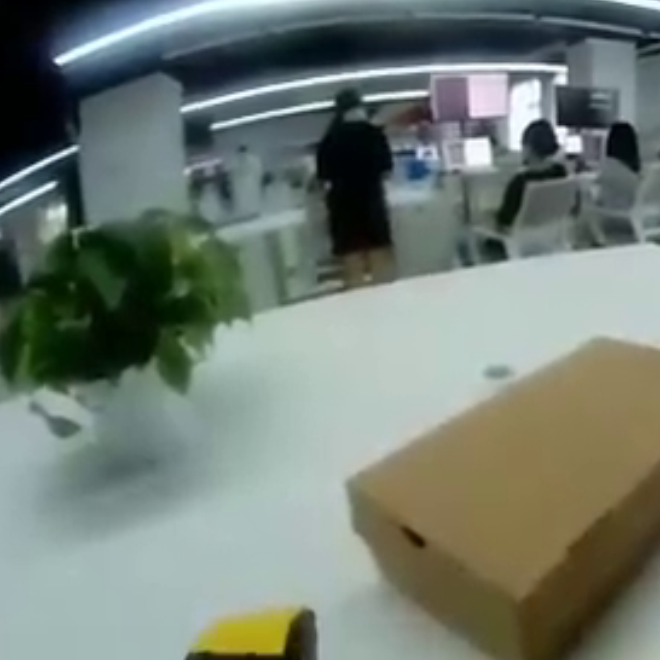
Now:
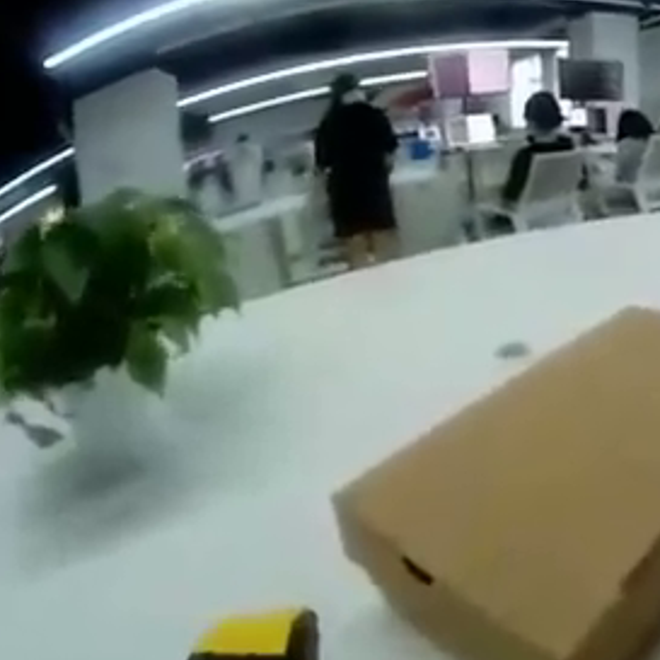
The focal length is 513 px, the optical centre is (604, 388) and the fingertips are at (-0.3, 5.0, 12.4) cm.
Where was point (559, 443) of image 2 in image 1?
[529, 446]
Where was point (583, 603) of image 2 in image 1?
[538, 561]
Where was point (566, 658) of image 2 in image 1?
[522, 600]
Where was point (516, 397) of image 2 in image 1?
[498, 411]
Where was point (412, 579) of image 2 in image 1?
[408, 544]
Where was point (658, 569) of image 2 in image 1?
[603, 544]
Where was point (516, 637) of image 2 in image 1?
[485, 582]
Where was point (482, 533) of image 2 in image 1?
[464, 510]
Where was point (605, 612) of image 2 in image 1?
[555, 568]
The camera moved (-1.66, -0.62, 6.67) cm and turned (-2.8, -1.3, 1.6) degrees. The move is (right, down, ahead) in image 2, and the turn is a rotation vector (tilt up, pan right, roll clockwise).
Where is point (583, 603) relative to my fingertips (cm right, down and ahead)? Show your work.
Match in image 1: (538, 561)
Lens distortion: significant, but it mostly cancels in the depth
Corrected for the turn = (538, 561) rotated by (2.8, 1.3, -1.6) degrees = (555, 535)
Shift in y = 535 − 603 = -68 px
Pixels from centre = 535 − 388 = 147 px
Depth = (focal length × move down − pixels from centre × move ahead) / shift = (513 × (-0.62) − 147 × 6.67) / (-68) = (-318.06 − 980.49) / (-68) = -1298.55 / (-68) = 19.1 cm
Right of the camera ≈ -0.8 cm
Down from the camera ≈ 8.5 cm
From the fingertips = (right, down, depth) − fingertips = (-0.8, 8.5, 19.1) − (-0.3, 5.0, 12.4) = (-0.5, 3.5, 6.7) cm
Would closing now pinch that exact spot? no
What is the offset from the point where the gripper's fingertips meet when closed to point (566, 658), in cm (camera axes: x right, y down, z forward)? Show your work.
Match in image 1: (522, 600)
Lens distortion: too large to triangulate
Depth by eye ≈ 16.3 cm
Right of the camera ≈ -1.3 cm
Down from the camera ≈ 9.6 cm
From the fingertips = (right, down, depth) − fingertips = (-1.3, 9.6, 16.3) − (-0.3, 5.0, 12.4) = (-1.0, 4.6, 3.9) cm
Would closing now pinch that exact spot? no
